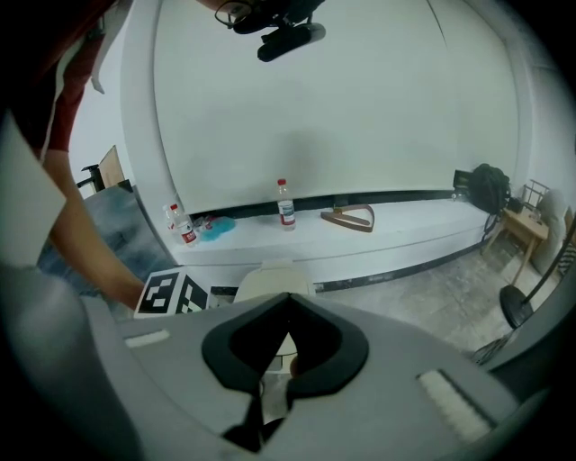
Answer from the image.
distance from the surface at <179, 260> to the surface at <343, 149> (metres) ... 0.992
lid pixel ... <270, 284>
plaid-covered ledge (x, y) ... no plaid-covered ledge visible
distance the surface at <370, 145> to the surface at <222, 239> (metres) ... 0.830
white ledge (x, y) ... <405, 225>
